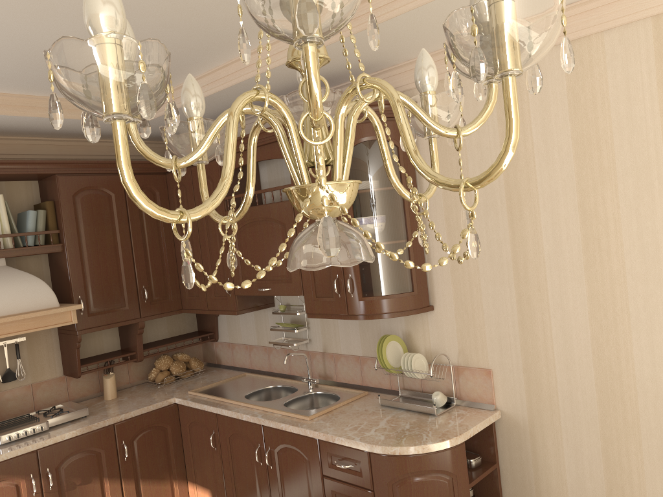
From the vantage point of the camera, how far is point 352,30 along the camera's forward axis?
2.26 metres

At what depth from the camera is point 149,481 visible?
3.32 meters

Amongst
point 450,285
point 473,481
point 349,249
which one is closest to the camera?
point 349,249

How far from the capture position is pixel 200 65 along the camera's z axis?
2.78 meters

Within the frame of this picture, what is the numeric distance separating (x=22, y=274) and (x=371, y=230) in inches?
78.1

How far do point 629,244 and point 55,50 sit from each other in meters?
2.21

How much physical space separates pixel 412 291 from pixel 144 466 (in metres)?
1.88

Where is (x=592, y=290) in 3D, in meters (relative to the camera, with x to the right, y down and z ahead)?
(1.04, 0.17, 2.29)

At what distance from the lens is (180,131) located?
29.9 inches

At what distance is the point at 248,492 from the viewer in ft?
10.0

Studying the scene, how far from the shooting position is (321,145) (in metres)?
0.61

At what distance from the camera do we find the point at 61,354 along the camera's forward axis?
11.7ft

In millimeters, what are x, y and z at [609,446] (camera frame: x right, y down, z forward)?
(1120, 799, 2313)

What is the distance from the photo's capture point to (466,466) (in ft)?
7.89

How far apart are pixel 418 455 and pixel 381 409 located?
51 cm

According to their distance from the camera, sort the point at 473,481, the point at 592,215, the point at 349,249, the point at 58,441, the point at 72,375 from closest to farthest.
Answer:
the point at 349,249
the point at 592,215
the point at 473,481
the point at 58,441
the point at 72,375

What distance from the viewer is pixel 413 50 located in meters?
2.57

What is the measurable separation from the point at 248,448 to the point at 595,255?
1.95 metres

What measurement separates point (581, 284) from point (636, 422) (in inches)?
22.4

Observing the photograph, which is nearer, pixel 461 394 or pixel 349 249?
pixel 349 249

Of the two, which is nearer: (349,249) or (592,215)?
(349,249)

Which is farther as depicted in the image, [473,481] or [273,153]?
[273,153]

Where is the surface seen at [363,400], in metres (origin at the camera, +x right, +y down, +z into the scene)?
(0.17, 0.79, 3.01)
